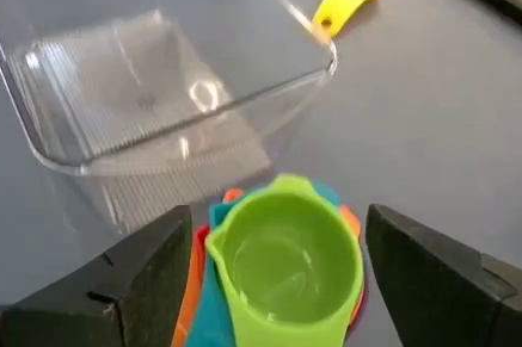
Prompt: Does the hand's line of travel pass the green cup located at (284, 264) at a distance of 32 mm or less? Write 1 for yes and 0 for no.
Response: 0

Prompt: how much further forward from fingertips to the green cup located at (284, 264)
No need to be exact.
Response: About 68 mm along the axis.

